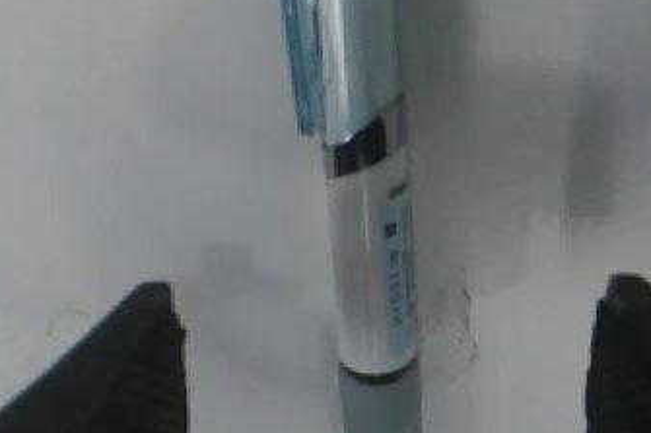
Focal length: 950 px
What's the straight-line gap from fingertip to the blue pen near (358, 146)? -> 2.1 cm
